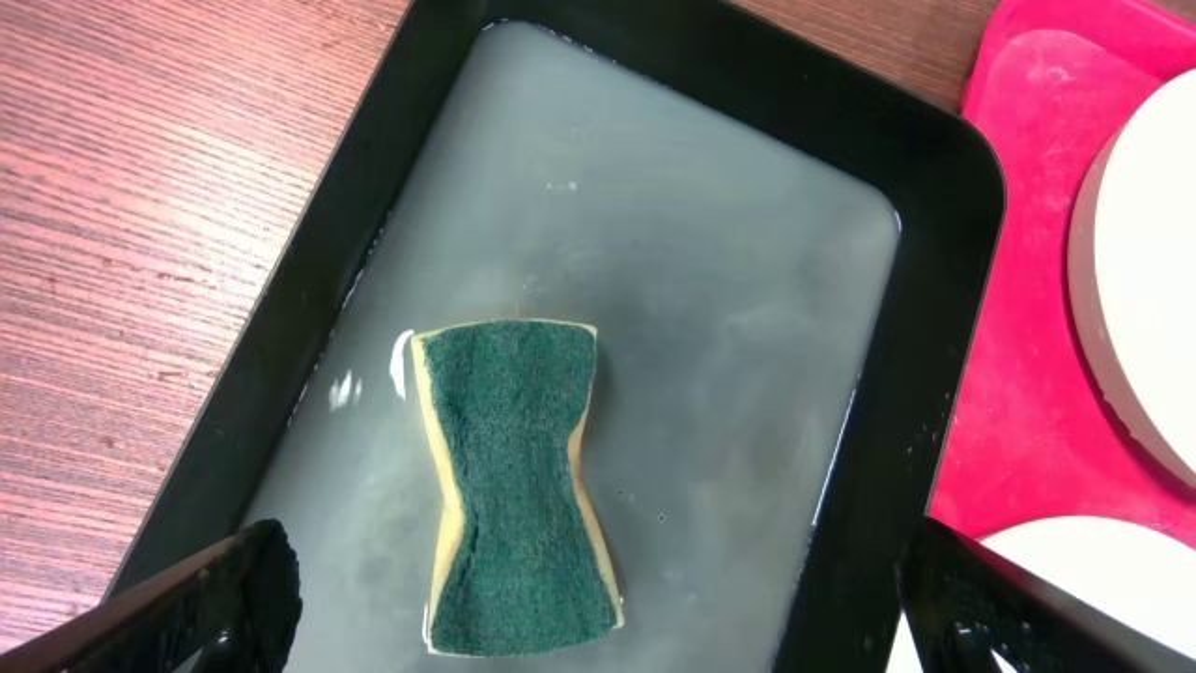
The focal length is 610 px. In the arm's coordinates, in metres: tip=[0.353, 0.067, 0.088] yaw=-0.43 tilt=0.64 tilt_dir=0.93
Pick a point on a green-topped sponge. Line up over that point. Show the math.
Green-topped sponge: at (514, 488)
Spot straight below the gripper: (553, 503)
Gap right in the image ≈ -0.010 m
Gap up in the image ≈ 0.003 m
Image right, in the arm's axes = (cos(yaw), sin(yaw)) = (cos(-0.43), sin(-0.43)) = (0.909, -0.417)
Image up, in the arm's axes = (-sin(yaw), cos(yaw)) = (0.417, 0.909)
Move = gap right × image right + gap up × image up = -0.010 × (0.909, -0.417) + 0.003 × (0.417, 0.909) = (-0.008, 0.007) m
Goal = tip + move = (0.353, 0.067) + (-0.008, 0.007) = (0.345, 0.074) m
Length of the move = √((-0.008)² + 0.007²) = 0.011 m
Lined up before the move (within 0.02 m)? 0.011 < 0.02, so yes
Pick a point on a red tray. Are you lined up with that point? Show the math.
Red tray: at (1028, 113)
Spot straight below the gripper: (553, 503)
Gap right in the image ≈ 0.192 m
Gap up in the image ≈ 0.150 m
Image right, in the arm's axes = (cos(yaw), sin(yaw)) = (cos(-0.43), sin(-0.43)) = (0.909, -0.417)
Image up, in the arm's axes = (-sin(yaw), cos(yaw)) = (0.417, 0.909)
Move = gap right × image right + gap up × image up = 0.192 × (0.909, -0.417) + 0.150 × (0.417, 0.909) = (0.237, 0.056) m
Goal = tip + move = (0.353, 0.067) + (0.237, 0.056) = (0.590, 0.123) m
Length of the move = √(0.237² + 0.056²) = 0.244 m
Lined up (within 0.02 m)? 0.244 ≥ 0.02, so no
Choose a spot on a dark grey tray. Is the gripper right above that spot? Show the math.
Dark grey tray: at (935, 337)
Spot straight below the gripper: (553, 503)
Gap right in the image ≈ 0.120 m
Gap up in the image ≈ 0.050 m
Image right, in the arm's axes = (cos(yaw), sin(yaw)) = (cos(-0.43), sin(-0.43)) = (0.909, -0.417)
Image up, in the arm's axes = (-sin(yaw), cos(yaw)) = (0.417, 0.909)
Move = gap right × image right + gap up × image up = 0.120 × (0.909, -0.417) + 0.050 × (0.417, 0.909) = (0.130, -0.005) m
Goal = tip + move = (0.353, 0.067) + (0.130, -0.005) = (0.483, 0.062) m
Length of the move = √(0.130² + (-0.005)²) = 0.130 m
Lined up (within 0.02 m)? 0.130 ≥ 0.02, so no
